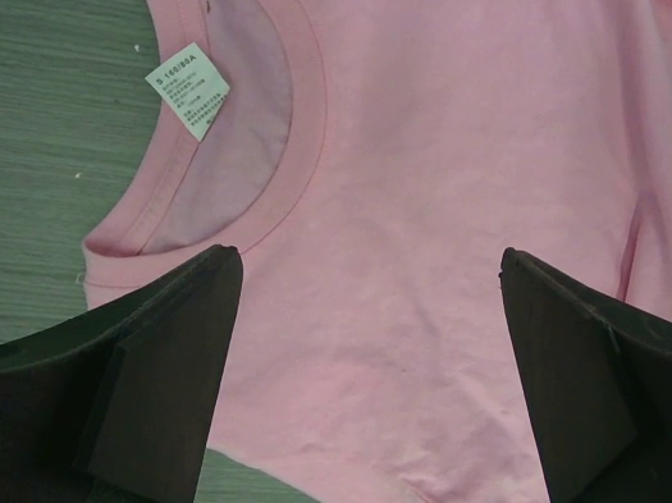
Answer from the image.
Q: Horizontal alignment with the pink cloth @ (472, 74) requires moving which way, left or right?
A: Right for the pink cloth @ (472, 74).
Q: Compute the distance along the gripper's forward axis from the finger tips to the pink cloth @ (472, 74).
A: Roughly 0.148 metres ahead of the tips.
